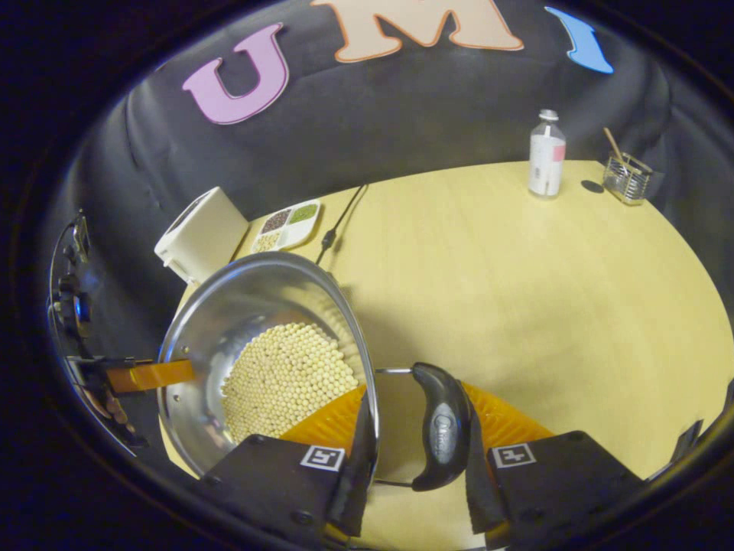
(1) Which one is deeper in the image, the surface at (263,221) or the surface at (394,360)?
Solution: the surface at (263,221)
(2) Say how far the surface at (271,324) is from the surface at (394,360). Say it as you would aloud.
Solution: fourteen centimetres
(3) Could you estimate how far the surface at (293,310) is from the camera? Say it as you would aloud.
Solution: twenty-three centimetres
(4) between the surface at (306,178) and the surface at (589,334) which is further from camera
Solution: the surface at (306,178)
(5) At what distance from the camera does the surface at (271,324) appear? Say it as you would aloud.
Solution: twenty-four centimetres
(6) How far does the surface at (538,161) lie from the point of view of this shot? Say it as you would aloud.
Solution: twenty-nine centimetres
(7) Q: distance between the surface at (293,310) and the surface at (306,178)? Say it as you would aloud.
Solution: forty-four centimetres
